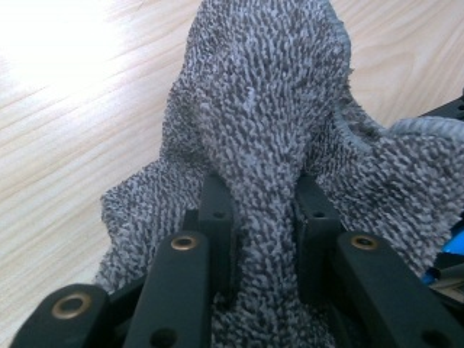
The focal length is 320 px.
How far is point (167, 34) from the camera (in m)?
0.217
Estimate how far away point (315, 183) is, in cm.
9.1
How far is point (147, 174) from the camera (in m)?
0.117
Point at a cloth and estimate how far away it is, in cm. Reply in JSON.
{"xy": [273, 109], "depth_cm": 8.9}
